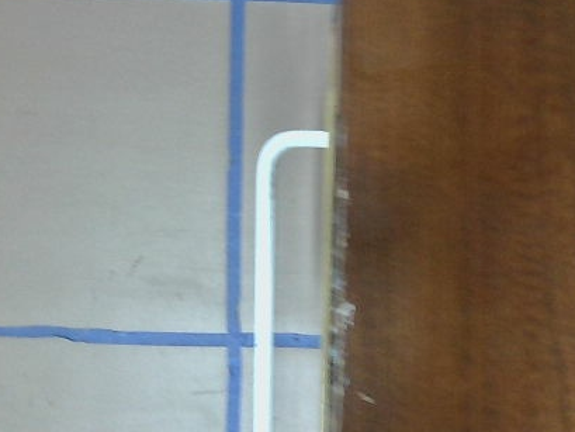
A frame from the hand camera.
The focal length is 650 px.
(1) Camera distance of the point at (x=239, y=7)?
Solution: Roughly 44.8 centimeters
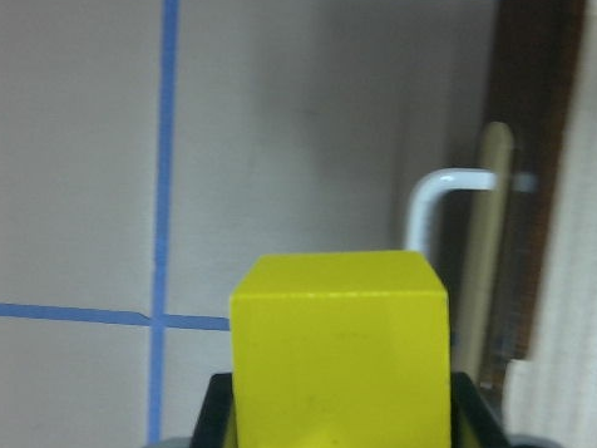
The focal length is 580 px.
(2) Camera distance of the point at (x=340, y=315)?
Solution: Roughly 13.2 centimeters
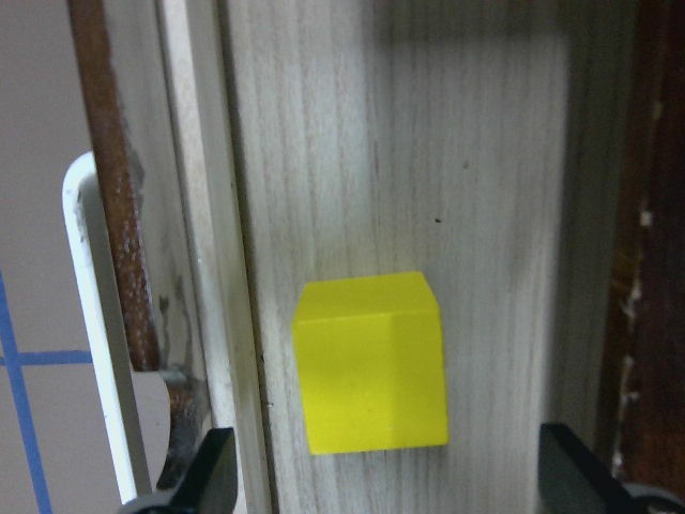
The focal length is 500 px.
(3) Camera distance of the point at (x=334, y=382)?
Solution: Roughly 16.5 centimeters
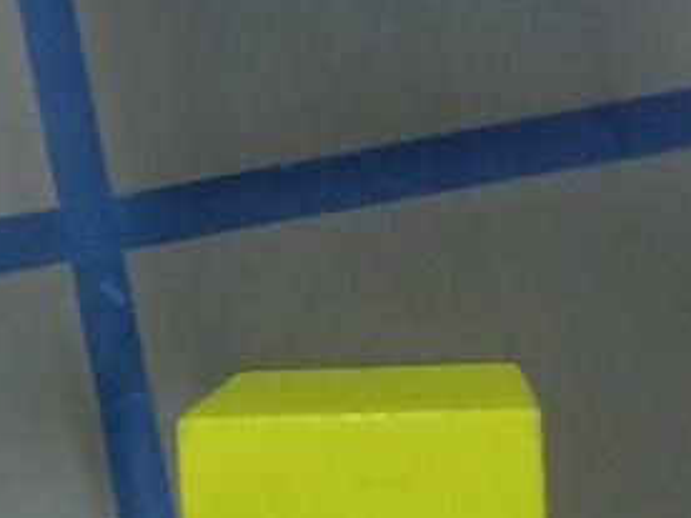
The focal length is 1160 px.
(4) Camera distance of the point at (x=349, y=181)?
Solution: Roughly 20.2 centimeters
